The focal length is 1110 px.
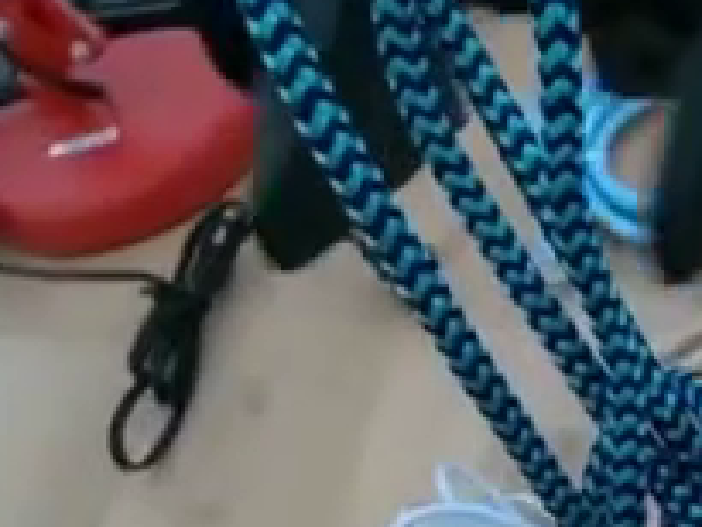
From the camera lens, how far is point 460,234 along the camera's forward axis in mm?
476

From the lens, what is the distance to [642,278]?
418mm

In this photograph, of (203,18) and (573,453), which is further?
(573,453)

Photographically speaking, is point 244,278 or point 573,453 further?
point 244,278

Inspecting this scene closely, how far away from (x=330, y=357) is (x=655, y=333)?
0.426ft

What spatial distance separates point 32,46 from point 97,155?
56mm

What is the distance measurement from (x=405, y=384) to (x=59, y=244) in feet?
0.680

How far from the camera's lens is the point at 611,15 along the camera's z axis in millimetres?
200

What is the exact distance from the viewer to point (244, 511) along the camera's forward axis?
40.7cm

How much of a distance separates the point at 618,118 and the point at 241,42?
0.277 meters

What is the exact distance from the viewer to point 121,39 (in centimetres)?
65.2

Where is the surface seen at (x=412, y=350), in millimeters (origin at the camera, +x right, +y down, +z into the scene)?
(25, 34, 435)

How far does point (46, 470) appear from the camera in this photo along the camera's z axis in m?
0.461

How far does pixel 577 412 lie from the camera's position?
383mm

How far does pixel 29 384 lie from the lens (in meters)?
0.505

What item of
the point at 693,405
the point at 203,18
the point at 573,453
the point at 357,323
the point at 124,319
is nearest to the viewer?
the point at 693,405

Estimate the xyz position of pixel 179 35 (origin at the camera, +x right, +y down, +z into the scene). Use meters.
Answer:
(-0.084, -0.117, 0.636)

